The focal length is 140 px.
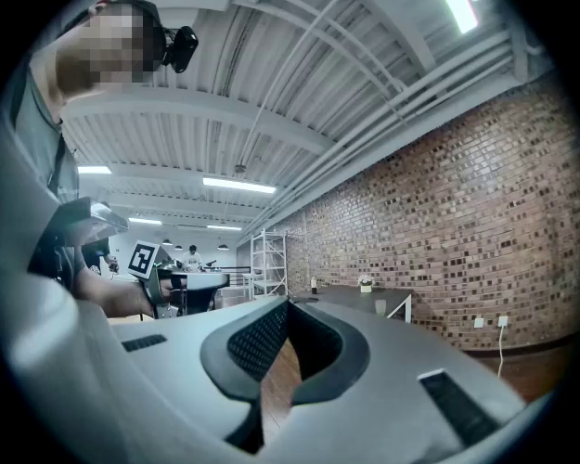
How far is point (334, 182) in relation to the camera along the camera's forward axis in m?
2.293

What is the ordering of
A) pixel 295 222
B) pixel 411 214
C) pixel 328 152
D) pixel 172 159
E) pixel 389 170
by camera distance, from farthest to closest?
pixel 295 222 → pixel 172 159 → pixel 328 152 → pixel 389 170 → pixel 411 214

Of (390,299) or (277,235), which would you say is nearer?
(390,299)

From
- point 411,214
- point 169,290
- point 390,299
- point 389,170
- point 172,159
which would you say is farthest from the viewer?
point 172,159

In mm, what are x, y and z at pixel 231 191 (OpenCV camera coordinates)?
(-1524, -1048, 3415)

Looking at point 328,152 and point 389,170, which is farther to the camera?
point 328,152

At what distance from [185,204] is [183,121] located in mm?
2779

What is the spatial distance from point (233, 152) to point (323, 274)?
103.70 inches

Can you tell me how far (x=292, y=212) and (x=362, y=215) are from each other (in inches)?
73.87

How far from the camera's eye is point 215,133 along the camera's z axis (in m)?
1.647

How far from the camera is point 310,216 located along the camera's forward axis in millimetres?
2837

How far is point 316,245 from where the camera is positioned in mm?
2620

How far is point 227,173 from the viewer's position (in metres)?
2.611

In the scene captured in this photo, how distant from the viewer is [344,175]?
2104 mm

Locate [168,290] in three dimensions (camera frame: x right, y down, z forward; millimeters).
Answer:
(-224, 110, 202)

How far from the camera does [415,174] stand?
3.943 ft

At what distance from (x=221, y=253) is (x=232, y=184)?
11.833 ft

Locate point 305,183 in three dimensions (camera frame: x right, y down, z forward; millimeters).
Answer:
(284, -870, 2416)

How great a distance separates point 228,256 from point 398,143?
5.502 m

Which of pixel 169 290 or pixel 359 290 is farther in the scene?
pixel 359 290

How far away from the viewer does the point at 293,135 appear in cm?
156.0

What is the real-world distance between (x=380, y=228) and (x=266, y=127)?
185.7 cm

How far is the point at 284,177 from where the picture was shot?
2945mm
